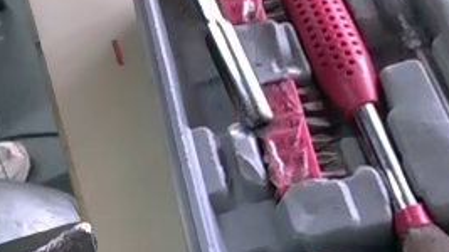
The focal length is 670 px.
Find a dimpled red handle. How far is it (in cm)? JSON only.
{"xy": [338, 57], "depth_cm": 24.7}
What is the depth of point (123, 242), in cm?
24.5
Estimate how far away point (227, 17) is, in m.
0.266
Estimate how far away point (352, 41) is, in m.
0.252
